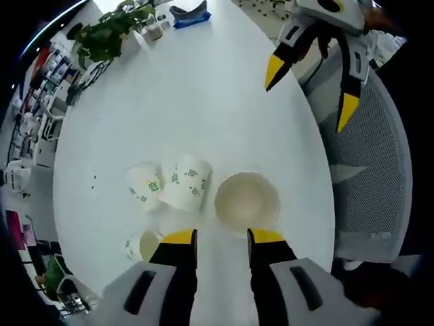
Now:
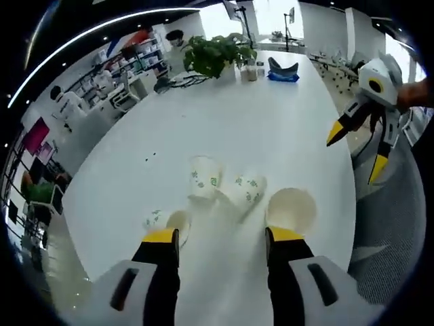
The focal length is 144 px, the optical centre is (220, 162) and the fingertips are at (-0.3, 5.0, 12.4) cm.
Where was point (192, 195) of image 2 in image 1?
[143, 213]
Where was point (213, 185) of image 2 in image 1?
[156, 191]
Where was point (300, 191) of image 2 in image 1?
[253, 175]
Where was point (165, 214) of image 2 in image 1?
[135, 244]
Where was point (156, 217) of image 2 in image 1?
[131, 250]
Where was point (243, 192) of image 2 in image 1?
[185, 190]
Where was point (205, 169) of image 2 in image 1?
[140, 180]
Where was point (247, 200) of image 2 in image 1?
[195, 195]
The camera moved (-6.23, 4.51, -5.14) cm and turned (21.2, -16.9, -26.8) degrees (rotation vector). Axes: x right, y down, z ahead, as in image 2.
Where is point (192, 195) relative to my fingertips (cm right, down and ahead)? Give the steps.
Same point in image 1: (143, 213)
Lens distortion: large, but it has little effect on this depth
Without the rotation = (143, 213) rotated by (-21.2, 16.9, 26.8) degrees = (156, 235)
Disparity in y = 235 − 195 = 40 px
Pixels from centre = 235 − 162 = 73 px
Depth = (focal length × move down − pixels from centre × move ahead) ÷ disparity = (144 × 4.51 − 73 × (-5.14)) ÷ 40 = (649.44 − (-375.22)) ÷ 40 = 1024.66 ÷ 40 = 25.6 cm
Right of the camera ≈ -5.1 cm
Down from the camera ≈ 6.0 cm
From the fingertips = (right, down, depth) − fingertips = (-5.1, 6.0, 25.6) − (-0.3, 5.0, 12.4) = (-4.8, 1.0, 13.2) cm
Would closing now pinch that exact spot? no
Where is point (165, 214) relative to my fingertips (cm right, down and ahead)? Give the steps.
Same point in image 1: (135, 244)
Lens distortion: large, but it has little effect on this depth
Without the rotation = (135, 244) rotated by (-21.2, 16.9, 26.8) degrees = (130, 262)
Disparity in y = 262 − 214 = 48 px
Pixels from centre = 262 − 162 = 100 px
Depth = (focal length × move down − pixels from centre × move ahead) ÷ disparity = (144 × 4.51 − 100 × (-5.14)) ÷ 48 = (649.44 − (-514)) ÷ 48 = 1163.44 ÷ 48 = 24.2 cm
Right of the camera ≈ -10.4 cm
Down from the camera ≈ 9.7 cm
From the fingertips = (right, down, depth) − fingertips = (-10.4, 9.7, 24.2) − (-0.3, 5.0, 12.4) = (-10.1, 4.7, 11.8) cm
Would closing now pinch that exact spot? no
